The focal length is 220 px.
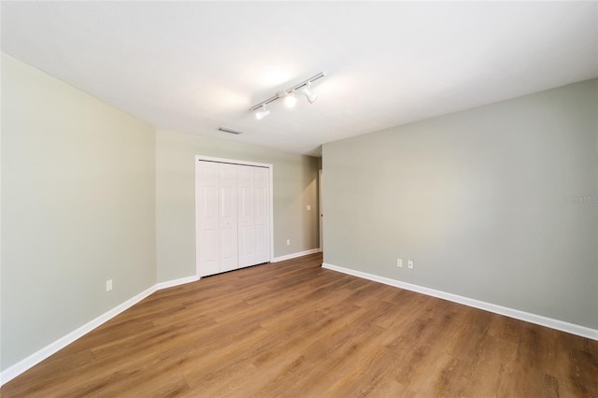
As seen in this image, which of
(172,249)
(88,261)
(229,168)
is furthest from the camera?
(229,168)

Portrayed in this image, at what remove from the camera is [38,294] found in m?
1.87

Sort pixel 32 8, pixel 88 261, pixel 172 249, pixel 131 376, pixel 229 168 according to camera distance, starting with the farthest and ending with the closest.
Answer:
pixel 229 168 → pixel 172 249 → pixel 88 261 → pixel 131 376 → pixel 32 8

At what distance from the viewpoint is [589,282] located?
216cm

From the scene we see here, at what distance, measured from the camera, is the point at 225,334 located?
7.38 feet

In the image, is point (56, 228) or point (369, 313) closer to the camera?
point (56, 228)

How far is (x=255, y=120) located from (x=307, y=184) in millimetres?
2655

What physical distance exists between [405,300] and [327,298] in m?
1.03

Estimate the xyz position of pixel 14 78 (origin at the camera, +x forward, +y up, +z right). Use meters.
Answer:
(1.74, 0.93, -2.21)

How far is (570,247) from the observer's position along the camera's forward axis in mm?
2246

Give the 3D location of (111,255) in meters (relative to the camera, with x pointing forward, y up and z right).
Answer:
(2.62, -0.66, -2.19)

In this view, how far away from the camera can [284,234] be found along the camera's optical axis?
5105 mm

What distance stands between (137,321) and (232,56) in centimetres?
289

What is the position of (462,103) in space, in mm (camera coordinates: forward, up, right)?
(2664, 1140, 1951)

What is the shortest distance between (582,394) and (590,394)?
5 cm

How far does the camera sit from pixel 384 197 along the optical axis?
3.67 meters

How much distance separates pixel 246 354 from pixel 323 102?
2.67 metres

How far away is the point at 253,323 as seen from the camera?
245cm

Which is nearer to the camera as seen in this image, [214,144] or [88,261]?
[88,261]

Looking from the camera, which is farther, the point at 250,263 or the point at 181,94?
the point at 250,263

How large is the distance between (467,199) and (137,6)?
142 inches

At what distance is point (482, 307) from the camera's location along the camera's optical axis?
2723 millimetres

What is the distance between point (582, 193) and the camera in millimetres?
2201
